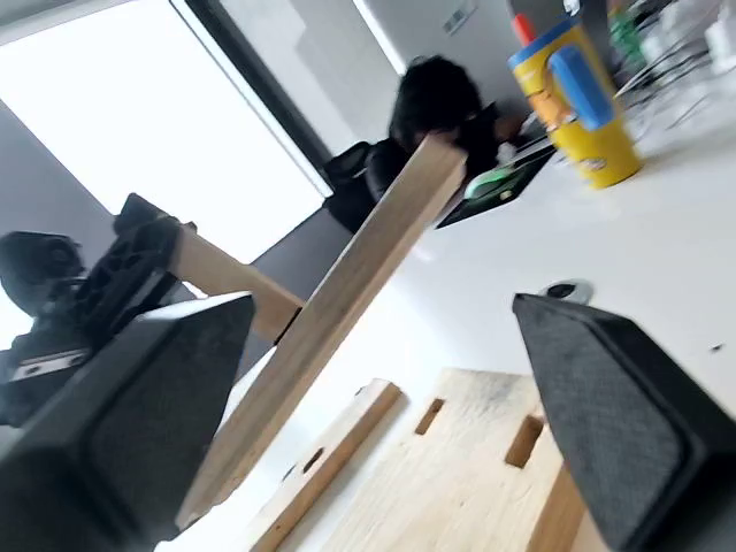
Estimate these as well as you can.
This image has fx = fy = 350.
Check the photo: how much farther is the spot at (x=524, y=190) than the spot at (x=719, y=337) in cm? Just the number.
=> 47.5
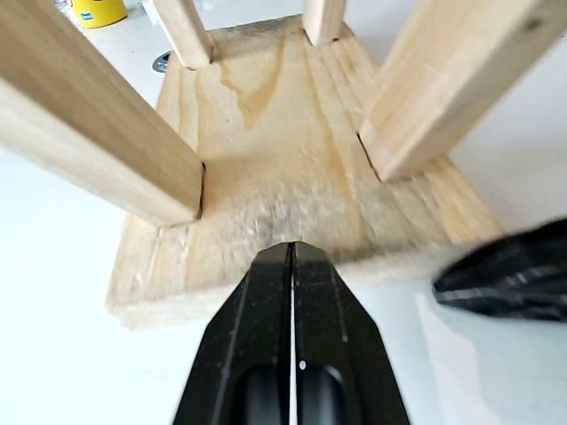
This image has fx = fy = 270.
Check the photo: how much farther is the spot at (x=295, y=42) than the spot at (x=424, y=167) in cm? Just the number.
=> 9.2
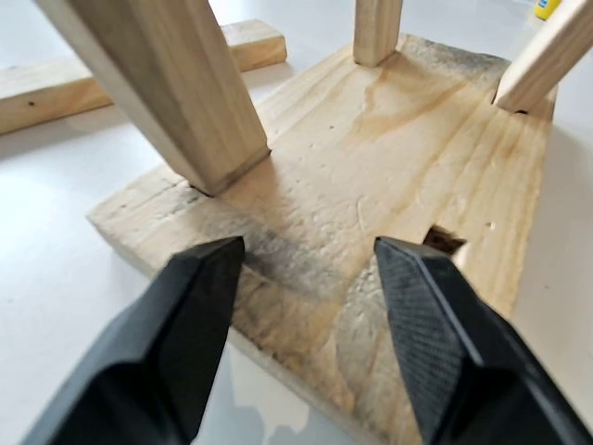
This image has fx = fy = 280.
Check the photo: how much farther is the spot at (x=473, y=143) than the spot at (x=379, y=190) in cm? Just the number.
=> 2.3
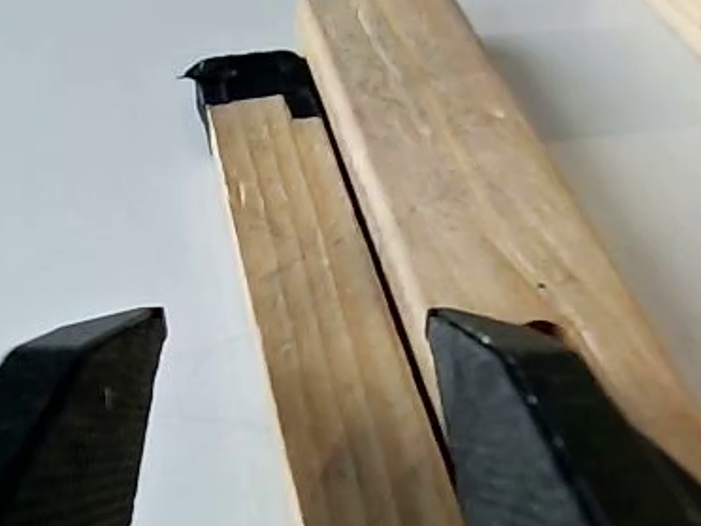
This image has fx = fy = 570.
Check the photo: how much farther is the spot at (x=178, y=147) than the spot at (x=449, y=517) in cm? Just the number.
=> 6.7
